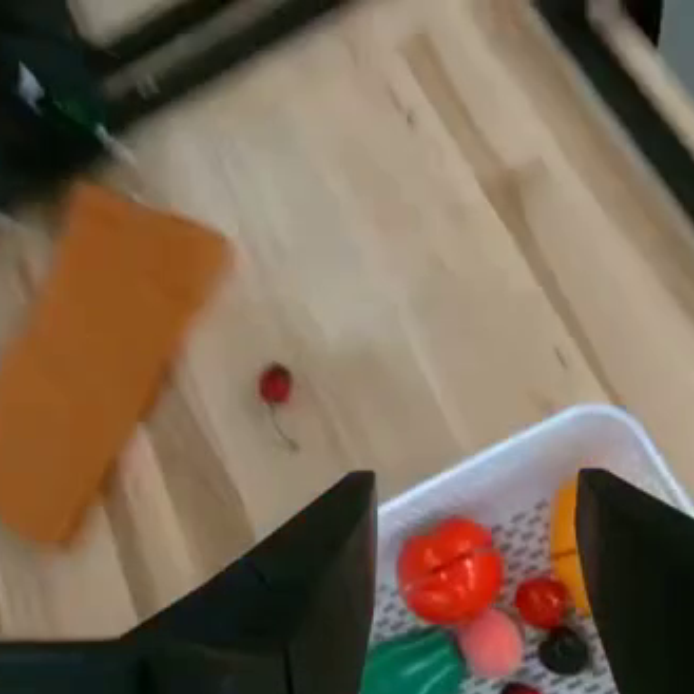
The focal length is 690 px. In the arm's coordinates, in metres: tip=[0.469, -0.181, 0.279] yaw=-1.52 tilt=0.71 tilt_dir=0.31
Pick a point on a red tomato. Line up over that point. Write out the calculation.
Red tomato: pixel (450, 568)
Spot straight below the gripper: (553, 577)
Error right in the image ≈ -0.049 m
Error up in the image ≈ 0.003 m
Image right, in the arm's axes = (cos(yaw), sin(yaw)) = (cos(-1.52), sin(-1.52)) = (0.051, -0.999)
Image up, in the arm's axes = (-sin(yaw), cos(yaw)) = (0.999, 0.051)
Move = error right × image right + error up × image up = -0.049 × (0.051, -0.999) + 0.003 × (0.999, 0.051) = (0.000, 0.049) m
Target = tip + move = (0.469, -0.181) + (0.000, 0.049) = (0.469, -0.132) m
Length of the move = √(0.000² + 0.049²) = 0.049 m
Lined up to begin with (within 0.02 m)? 0.049 ≥ 0.02, so no
